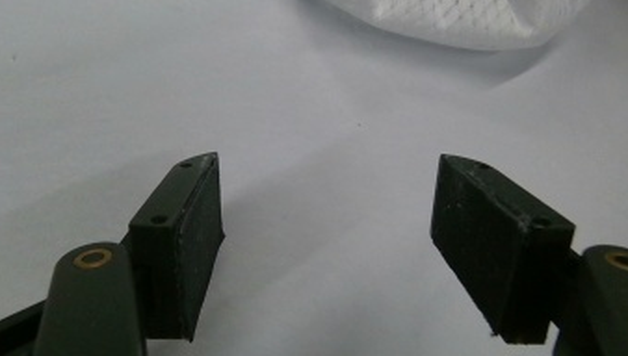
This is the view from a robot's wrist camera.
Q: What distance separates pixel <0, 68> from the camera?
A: 12.7 centimeters
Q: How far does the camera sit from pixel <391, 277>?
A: 14.4 centimeters
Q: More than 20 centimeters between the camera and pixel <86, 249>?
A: no
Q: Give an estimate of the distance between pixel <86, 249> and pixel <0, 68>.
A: 10.2 centimeters
